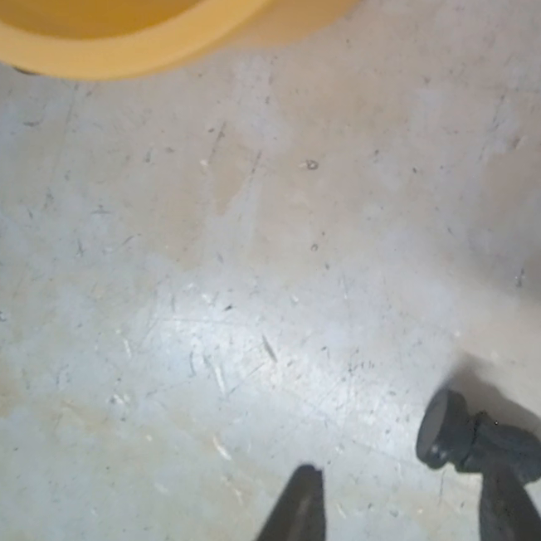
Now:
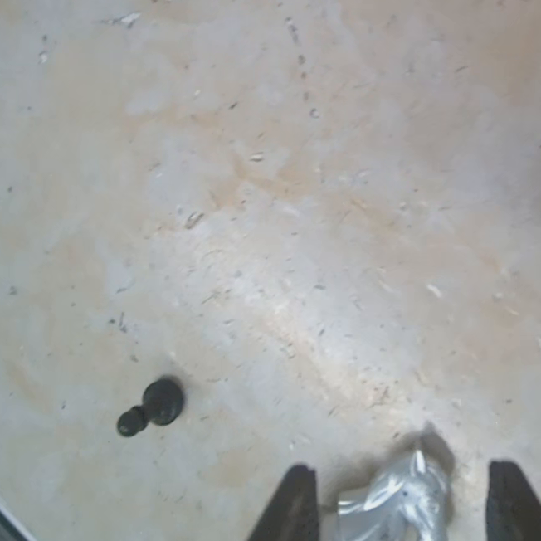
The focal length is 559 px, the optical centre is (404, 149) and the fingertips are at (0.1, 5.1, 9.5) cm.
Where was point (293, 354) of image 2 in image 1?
out of view
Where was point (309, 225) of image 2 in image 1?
[28, 436]
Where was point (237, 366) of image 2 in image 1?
out of view
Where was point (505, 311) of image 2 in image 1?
[234, 493]
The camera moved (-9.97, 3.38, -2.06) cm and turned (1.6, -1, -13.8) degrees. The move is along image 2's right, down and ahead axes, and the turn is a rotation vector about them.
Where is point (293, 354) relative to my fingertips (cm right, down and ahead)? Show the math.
Same point in image 1: out of view, so can't triangulate
Depth by eye ≈ 19.8 cm
Right of the camera ≈ -3.9 cm
Down from the camera ≈ 6.8 cm
Offset = (right, down, depth) − fingertips = (-3.9, 6.8, 19.8) − (0.1, 5.1, 9.5) = (-4.0, 1.7, 10.3) cm
If I closed now, would that point be between the fingertips? no
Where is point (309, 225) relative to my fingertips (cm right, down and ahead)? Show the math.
Same point in image 1: (28, 436)
Lens distortion: small
Without the rotation = (28, 436) rotated by (-1.6, 1, 13.8) degrees = (-22, 355)
Parallax in x = -22 − 309 = -331 px
Pixels from centre = -22 − 404 = -426 px
Depth = (focal length × move right − pixels from centre × move ahead) ÷ parallax = (559 × (-9.97) − (-426) × (-2.06)) ÷ (-331) = (-5573.23 − 877.56) ÷ (-331) = -6450.79 ÷ (-331) = 19.5 cm
Right of the camera ≈ -3.3 cm
Down from the camera ≈ 2.5 cm
Offset = (right, down, depth) − fingertips = (-3.3, 2.5, 19.5) − (0.1, 5.1, 9.5) = (-3.4, -2.6, 10.0) cm
If I closed now, would that point be between the fingertips? no
